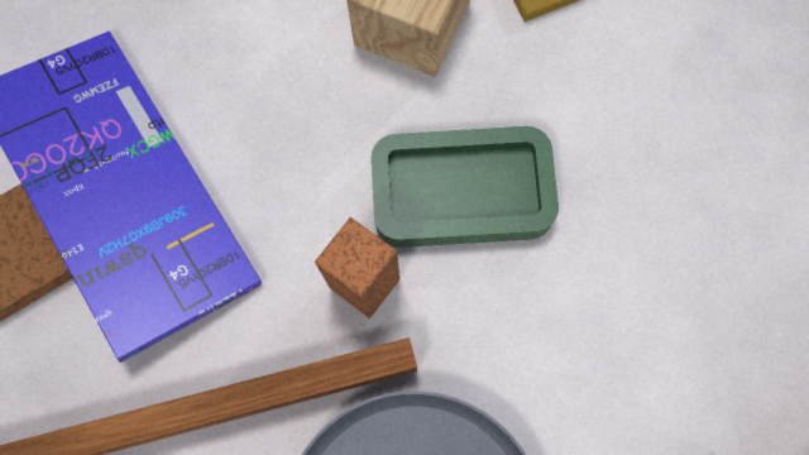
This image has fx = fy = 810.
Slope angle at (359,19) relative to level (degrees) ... 90 deg
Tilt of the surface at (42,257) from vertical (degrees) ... 90 deg
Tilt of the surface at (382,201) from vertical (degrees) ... 90 deg
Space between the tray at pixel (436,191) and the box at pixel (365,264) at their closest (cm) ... 1.0 centimeters
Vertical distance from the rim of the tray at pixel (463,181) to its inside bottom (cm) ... 0.8 centimeters
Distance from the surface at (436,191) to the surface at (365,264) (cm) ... 7.7 centimeters
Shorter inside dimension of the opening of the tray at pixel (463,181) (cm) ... 3.6 centimeters
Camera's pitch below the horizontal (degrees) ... 75 deg
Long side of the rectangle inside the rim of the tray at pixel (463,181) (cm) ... 6.9 centimeters
